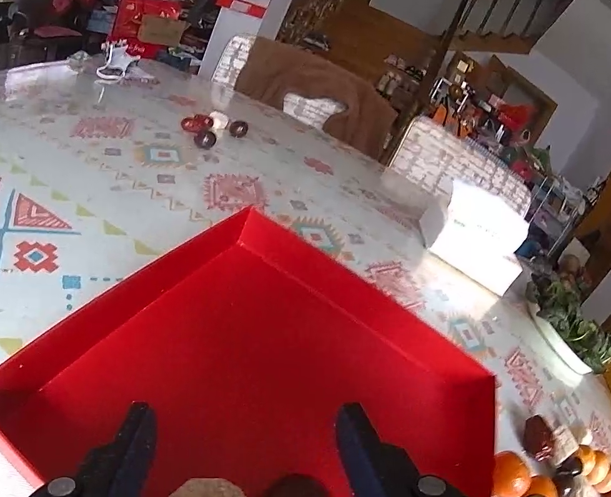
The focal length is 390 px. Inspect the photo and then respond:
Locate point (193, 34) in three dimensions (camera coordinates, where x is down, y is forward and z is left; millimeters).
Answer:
(-1606, 2434, 743)

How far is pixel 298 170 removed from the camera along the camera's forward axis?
510 mm

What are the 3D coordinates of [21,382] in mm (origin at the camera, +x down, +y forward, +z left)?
(54, 123, 120)

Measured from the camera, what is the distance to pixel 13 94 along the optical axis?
1.276 ft

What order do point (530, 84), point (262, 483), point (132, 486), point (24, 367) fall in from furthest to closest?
point (530, 84), point (262, 483), point (24, 367), point (132, 486)

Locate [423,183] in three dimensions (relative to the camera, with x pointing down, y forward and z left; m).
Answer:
(-0.175, 0.966, -0.309)

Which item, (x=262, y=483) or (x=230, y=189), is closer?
(x=262, y=483)

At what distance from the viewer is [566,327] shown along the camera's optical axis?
1.533 feet

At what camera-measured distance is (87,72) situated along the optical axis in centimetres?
55.9

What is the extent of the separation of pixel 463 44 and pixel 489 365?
4.964 m

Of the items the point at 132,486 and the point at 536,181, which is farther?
the point at 536,181

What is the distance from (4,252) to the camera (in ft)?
0.630

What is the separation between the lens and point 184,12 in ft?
7.750

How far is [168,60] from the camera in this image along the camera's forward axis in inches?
92.28

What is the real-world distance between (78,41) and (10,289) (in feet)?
11.387

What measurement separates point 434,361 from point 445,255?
23.4 centimetres

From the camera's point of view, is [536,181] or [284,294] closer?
[284,294]

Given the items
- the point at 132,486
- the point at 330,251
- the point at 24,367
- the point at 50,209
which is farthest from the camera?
the point at 330,251

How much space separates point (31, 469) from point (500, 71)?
5116 millimetres

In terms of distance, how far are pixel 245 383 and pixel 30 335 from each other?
0.401 feet

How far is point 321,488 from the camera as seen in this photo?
0.147 m

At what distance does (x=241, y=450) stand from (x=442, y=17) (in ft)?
17.489

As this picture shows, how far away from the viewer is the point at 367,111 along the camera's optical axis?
0.929 metres
